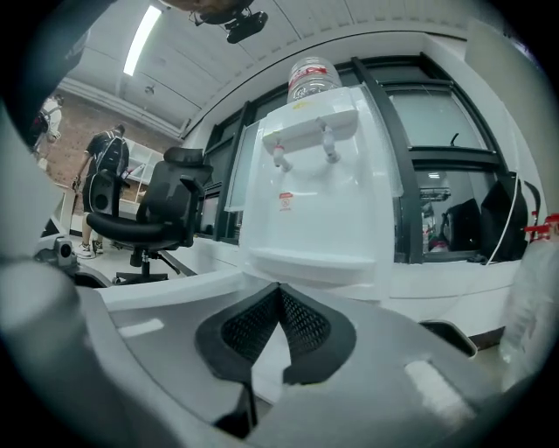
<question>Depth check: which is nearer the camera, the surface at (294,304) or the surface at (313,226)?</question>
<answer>surface at (294,304)</answer>
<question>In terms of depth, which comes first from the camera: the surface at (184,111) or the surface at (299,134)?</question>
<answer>surface at (299,134)</answer>
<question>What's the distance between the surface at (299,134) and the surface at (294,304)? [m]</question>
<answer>0.338</answer>
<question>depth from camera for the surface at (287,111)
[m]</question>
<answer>0.290</answer>
